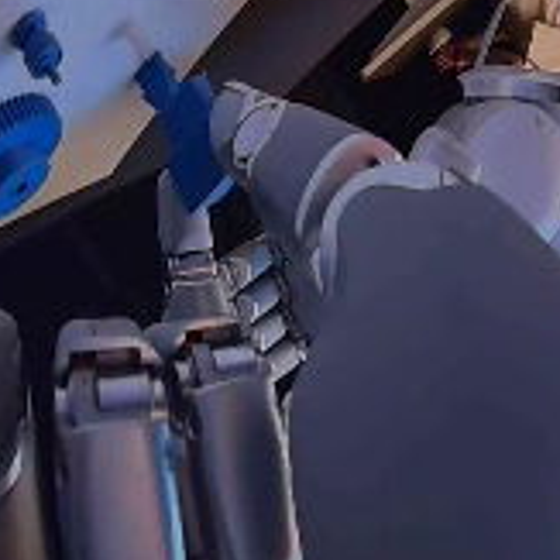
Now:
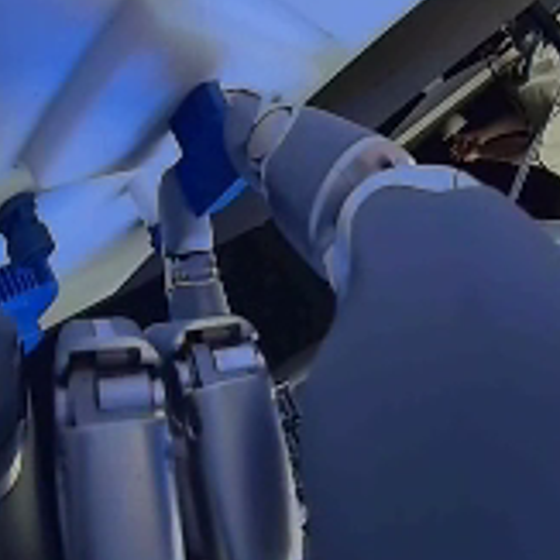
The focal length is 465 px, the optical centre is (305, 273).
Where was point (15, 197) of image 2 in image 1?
[29, 14]
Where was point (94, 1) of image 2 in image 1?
out of view
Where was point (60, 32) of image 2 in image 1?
out of view
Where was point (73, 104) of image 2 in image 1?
out of view
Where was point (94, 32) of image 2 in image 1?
out of view
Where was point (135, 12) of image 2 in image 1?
out of view
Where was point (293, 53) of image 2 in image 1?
out of view
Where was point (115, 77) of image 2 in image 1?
out of view
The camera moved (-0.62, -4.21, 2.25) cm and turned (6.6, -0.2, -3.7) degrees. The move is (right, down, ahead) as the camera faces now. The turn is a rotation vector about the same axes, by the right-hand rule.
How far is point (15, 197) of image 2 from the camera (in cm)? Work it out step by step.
In image 1: (29, 14)
Lens distortion: too large to triangulate
Estimated depth ≈ 11.7 cm
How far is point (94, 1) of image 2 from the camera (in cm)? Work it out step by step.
In image 1: out of view, so can't triangulate
Estimated depth ≈ 7.8 cm
